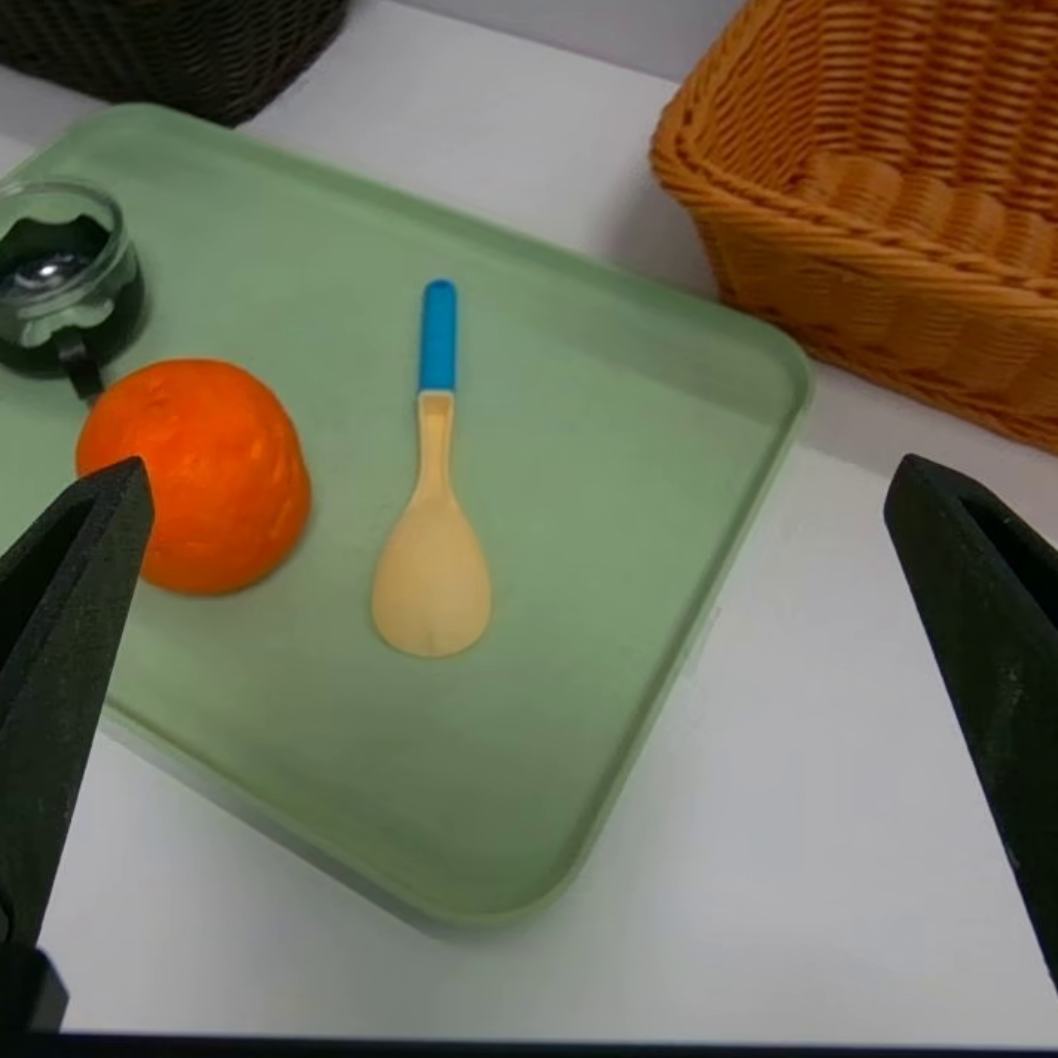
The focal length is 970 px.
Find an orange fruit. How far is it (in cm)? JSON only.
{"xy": [190, 416], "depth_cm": 29.3}
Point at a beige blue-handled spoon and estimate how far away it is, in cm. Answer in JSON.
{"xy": [434, 577], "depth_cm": 33.1}
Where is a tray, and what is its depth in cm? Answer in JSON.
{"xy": [434, 770], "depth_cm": 30.5}
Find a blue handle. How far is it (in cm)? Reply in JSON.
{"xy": [442, 294], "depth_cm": 41.1}
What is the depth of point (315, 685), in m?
0.322
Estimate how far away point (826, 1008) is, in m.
0.264
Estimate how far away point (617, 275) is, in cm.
41.2
